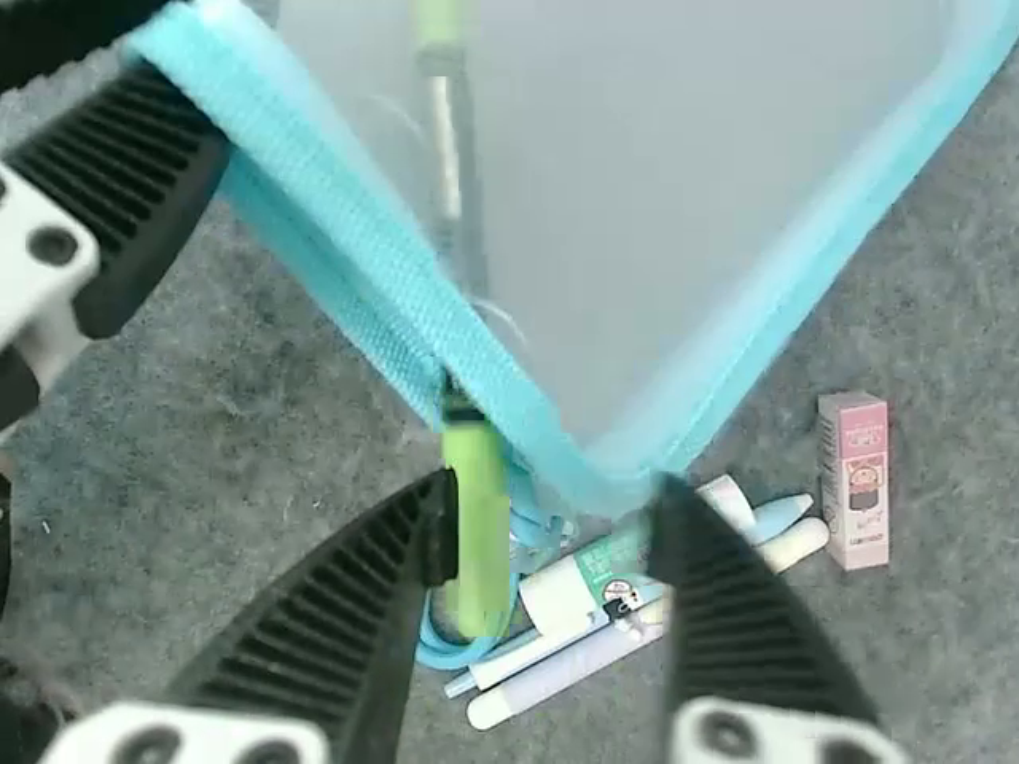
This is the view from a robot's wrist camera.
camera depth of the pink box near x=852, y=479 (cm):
24.0
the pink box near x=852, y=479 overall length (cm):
6.2
